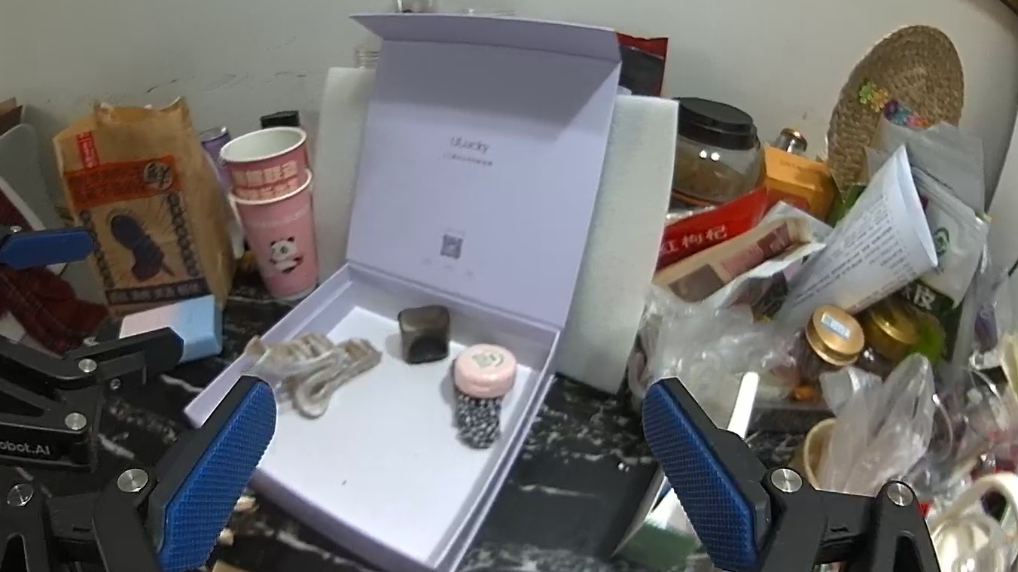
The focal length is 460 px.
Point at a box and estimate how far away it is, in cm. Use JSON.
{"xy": [488, 120], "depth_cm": 37.7}
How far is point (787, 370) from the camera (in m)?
0.294
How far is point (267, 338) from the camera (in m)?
0.370
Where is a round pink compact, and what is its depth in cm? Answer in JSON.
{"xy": [483, 372], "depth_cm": 34.9}
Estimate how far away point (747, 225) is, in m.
0.337
